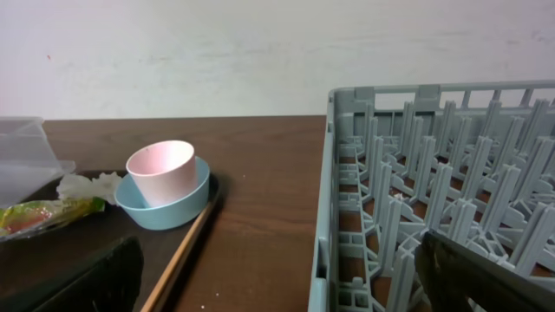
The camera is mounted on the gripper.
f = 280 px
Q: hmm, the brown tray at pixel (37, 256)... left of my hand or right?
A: My answer: left.
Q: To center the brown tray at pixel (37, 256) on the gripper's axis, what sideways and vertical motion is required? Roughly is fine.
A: Move 11 inches to the left and 7 inches down.
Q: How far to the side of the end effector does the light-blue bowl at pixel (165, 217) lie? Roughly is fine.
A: Approximately 5 inches to the left.
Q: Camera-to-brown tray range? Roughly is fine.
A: The brown tray sits about 13 inches away.
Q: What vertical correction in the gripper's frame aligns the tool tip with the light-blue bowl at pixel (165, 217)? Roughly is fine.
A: Shift 5 inches down.
